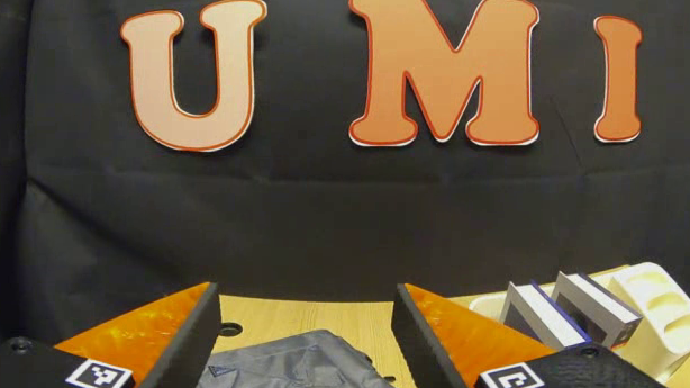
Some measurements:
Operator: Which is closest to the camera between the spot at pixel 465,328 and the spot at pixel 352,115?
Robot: the spot at pixel 465,328
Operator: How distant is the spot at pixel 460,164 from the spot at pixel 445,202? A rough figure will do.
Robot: 9 cm
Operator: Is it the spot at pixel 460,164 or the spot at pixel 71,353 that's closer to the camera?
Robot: the spot at pixel 71,353
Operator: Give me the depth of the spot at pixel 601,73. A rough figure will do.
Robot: 62 cm
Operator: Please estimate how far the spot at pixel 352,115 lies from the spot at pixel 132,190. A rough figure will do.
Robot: 51 cm
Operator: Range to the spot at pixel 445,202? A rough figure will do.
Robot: 70 cm
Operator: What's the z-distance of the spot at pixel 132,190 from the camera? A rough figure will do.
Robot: 69 cm
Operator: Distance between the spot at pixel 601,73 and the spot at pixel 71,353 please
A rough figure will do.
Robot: 93 cm
